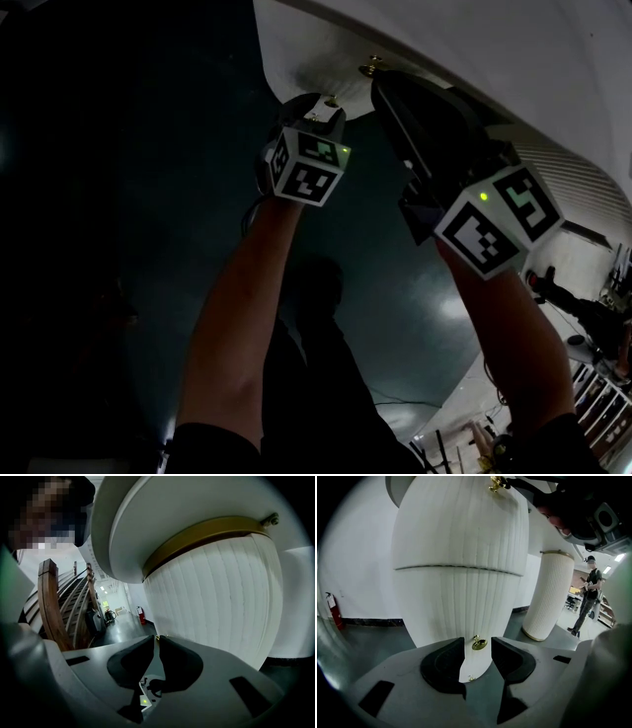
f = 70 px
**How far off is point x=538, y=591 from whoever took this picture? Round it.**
0.52 m

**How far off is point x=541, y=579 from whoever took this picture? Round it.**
0.47 m

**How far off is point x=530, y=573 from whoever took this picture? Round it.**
0.80 m

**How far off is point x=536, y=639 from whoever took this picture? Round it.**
0.51 m

